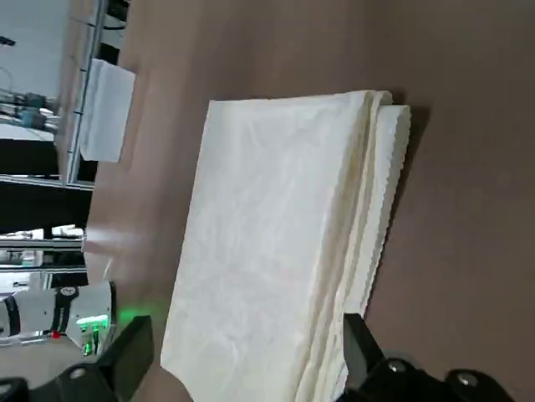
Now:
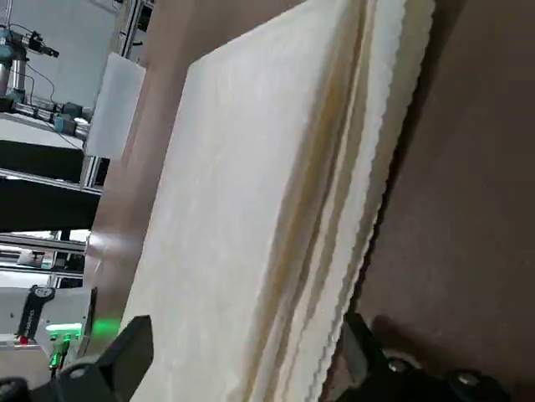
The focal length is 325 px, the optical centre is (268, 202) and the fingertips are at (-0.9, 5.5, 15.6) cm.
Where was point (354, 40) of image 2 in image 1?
[364, 133]
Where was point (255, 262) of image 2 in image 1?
[304, 265]
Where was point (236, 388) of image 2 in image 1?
[302, 341]
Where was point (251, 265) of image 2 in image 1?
[301, 267]
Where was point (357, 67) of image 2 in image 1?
[367, 151]
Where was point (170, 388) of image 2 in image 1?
[238, 351]
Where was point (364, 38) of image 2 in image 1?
[370, 134]
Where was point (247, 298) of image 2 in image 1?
[301, 288]
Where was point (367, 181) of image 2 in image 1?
[379, 213]
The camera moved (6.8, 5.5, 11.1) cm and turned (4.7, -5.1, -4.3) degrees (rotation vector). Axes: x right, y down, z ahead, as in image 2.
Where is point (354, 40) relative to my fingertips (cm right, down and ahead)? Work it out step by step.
In image 1: (364, 133)
Lens distortion: small
Corrected for the turn = (364, 133) rotated by (-4.7, 5.1, 4.3) degrees = (399, 167)
Parallax in y = 167 - 40 = 127 px
Pixels from centre = 167 - 202 = -35 px
Depth = (focal length * move down - pixels from centre * move ahead) / parallax = (325 * 5.5 - (-35) * 11.1) / 127 = (1787.5 - (-388.5)) / 127 = 2176 / 127 = 17.1 cm
Right of the camera = (x - centre x) * depth / focal length = (354 - 268) * 17.1 / 325 = 4.5 cm
Down from the camera = (y - centre y) * depth / focal length = (40 - 202) * 17.1 / 325 = -8.5 cm
From the fingertips = (right, down, depth) - fingertips = (4.5, -8.5, 17.1) - (-0.9, 5.5, 15.6) = (5.4, -14.0, 1.5) cm
Would closing now pinch that exact spot? no
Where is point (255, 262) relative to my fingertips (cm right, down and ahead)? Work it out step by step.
In image 1: (304, 265)
Lens distortion: small
Corrected for the turn = (304, 265) rotated by (-4.7, 5.1, 4.3) degrees = (329, 298)
Parallax in x = 329 - 255 = 74 px
Pixels from centre = 329 - 268 = 61 px
Depth = (focal length * move right - pixels from centre * move ahead) / parallax = (325 * 6.8 - 61 * 11.1) / 74 = (2210 - 677.1) / 74 = 1532.9 / 74 = 20.7 cm
Right of the camera = (x - centre x) * depth / focal length = (255 - 268) * 20.7 / 325 = -0.8 cm
Down from the camera = (y - centre y) * depth / focal length = (262 - 202) * 20.7 / 325 = 3.8 cm
From the fingertips = (right, down, depth) - fingertips = (-0.8, 3.8, 20.7) - (-0.9, 5.5, 15.6) = (0.1, -1.7, 5.1) cm
Would closing now pinch that exact spot? no
